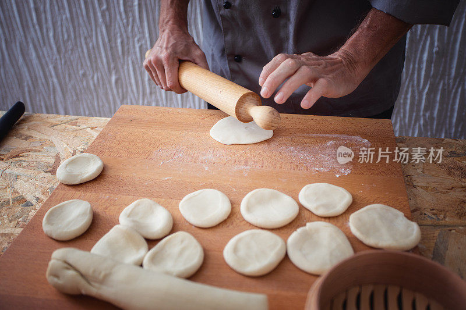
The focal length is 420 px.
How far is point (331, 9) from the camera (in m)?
0.83
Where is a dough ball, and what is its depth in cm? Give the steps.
Position in the image: (384, 228)
Edges: (349, 218), (420, 238)
Apparent span = √((420 − 349)² + (238 − 218)²) = 74 px
True span ≈ 10.7 cm
Distance from the camera = focal length × true span ÷ apparent span = 420 × 10.7 ÷ 74 = 60.7 cm
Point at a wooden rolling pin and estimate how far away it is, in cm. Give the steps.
Position in the image: (226, 95)
Edges: (145, 52), (278, 123)
Apparent span = √((278 − 145)² + (123 − 52)²) = 151 px
True span ≈ 27.7 cm
Distance from the camera = focal length × true span ÷ apparent span = 420 × 27.7 ÷ 151 = 77.0 cm
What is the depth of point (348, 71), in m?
0.76
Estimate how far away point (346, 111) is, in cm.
93.9
